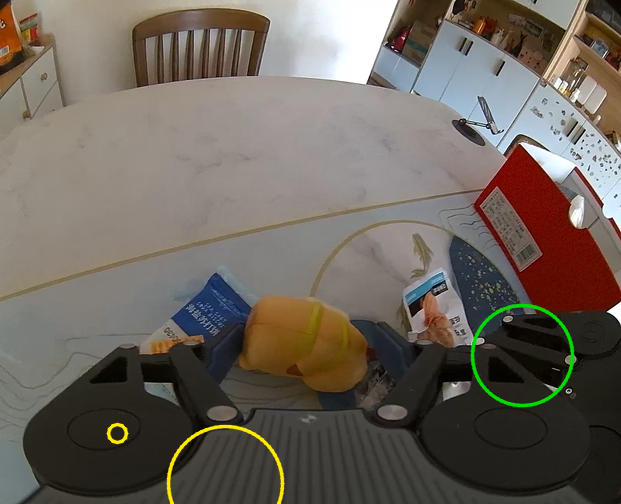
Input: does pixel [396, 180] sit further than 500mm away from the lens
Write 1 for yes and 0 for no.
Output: 0
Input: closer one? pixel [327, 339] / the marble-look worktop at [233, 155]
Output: pixel [327, 339]
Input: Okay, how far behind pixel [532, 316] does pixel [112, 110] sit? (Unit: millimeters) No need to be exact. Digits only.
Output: 137
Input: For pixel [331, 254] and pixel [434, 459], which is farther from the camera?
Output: pixel [331, 254]
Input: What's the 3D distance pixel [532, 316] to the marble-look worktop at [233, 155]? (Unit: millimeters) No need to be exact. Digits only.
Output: 289
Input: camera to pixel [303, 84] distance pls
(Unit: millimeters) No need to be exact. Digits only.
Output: 406
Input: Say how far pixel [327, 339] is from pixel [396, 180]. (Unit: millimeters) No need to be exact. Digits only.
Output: 236
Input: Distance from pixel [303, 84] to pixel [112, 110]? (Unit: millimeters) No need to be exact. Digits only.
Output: 292
